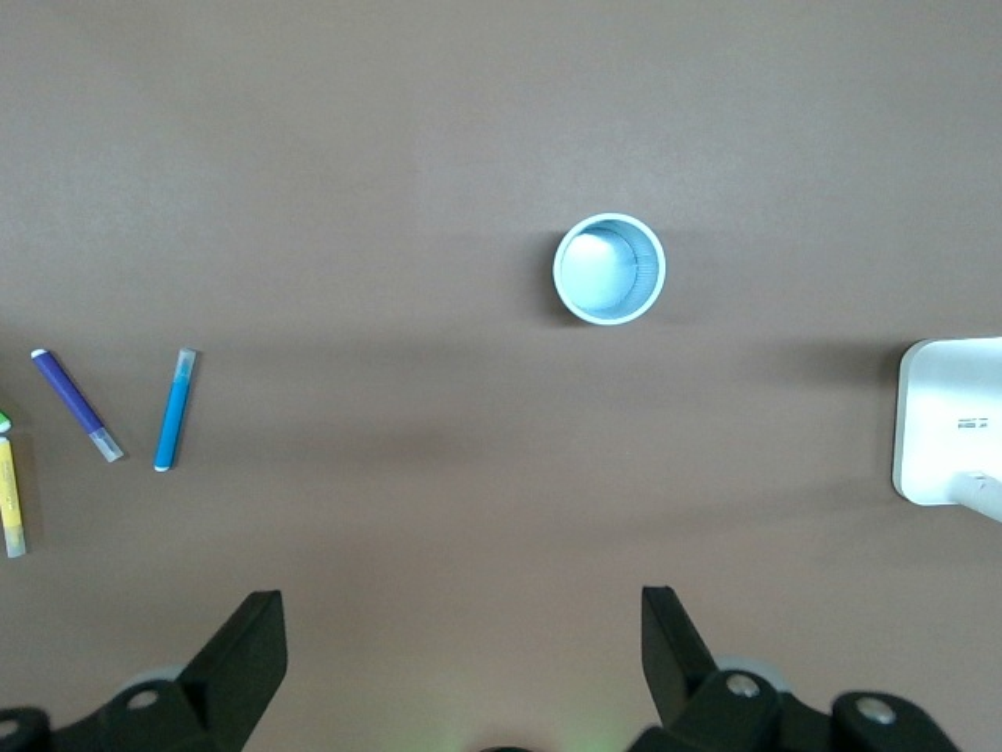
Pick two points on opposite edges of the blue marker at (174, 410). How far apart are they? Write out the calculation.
Actual size ~ 12.9 cm
Edges: (161, 470), (188, 349)
Size in pixels = sqrt((188 - 161)**2 + (470 - 349)**2) = 124 px
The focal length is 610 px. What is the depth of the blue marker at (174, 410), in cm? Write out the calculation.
Distance = focal length * actual size / size in pixels = 610 * 12.9 / 124 = 63.5 cm
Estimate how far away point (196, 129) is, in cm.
56.4
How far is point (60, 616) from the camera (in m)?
0.667
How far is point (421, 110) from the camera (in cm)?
55.9
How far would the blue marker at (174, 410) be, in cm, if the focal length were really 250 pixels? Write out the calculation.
Distance = focal length * actual size / size in pixels = 250 * 12.9 / 124 = 26.0 cm
